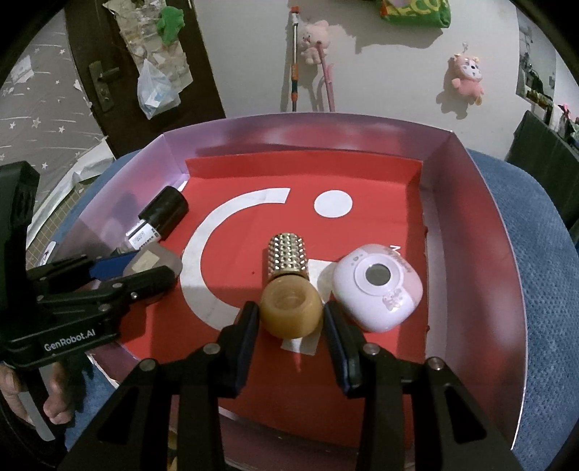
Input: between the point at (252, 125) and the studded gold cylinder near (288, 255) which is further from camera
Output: point at (252, 125)
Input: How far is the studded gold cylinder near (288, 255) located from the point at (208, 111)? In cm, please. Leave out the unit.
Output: 140.7
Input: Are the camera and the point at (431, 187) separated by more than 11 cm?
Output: Yes.
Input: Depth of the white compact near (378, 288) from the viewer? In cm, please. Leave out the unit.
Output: 10.6
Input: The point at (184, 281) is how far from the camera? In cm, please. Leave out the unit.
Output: 16.1
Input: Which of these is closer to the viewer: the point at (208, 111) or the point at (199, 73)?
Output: point at (199, 73)
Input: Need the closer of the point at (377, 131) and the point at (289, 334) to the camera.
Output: point at (289, 334)
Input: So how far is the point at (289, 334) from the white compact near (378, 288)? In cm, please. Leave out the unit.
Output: 5.1
